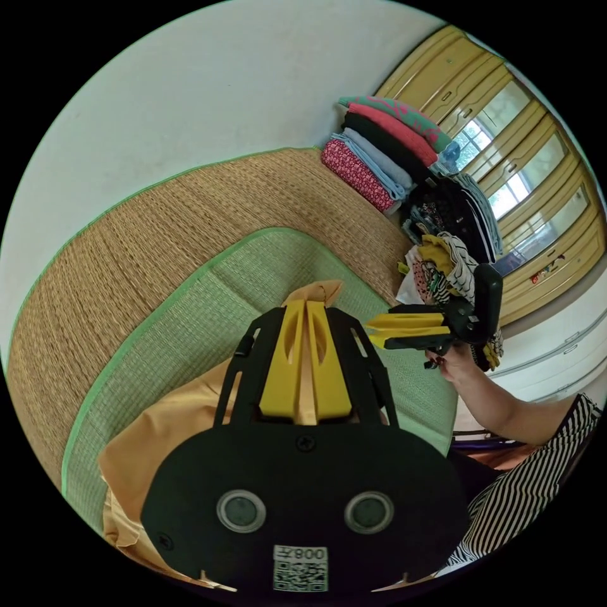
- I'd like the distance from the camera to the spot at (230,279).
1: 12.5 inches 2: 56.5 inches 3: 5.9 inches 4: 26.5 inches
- 1
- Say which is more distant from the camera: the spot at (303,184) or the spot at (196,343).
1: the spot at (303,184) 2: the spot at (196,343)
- 1
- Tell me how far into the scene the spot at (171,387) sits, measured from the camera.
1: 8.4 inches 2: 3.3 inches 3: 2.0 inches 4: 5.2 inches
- 1
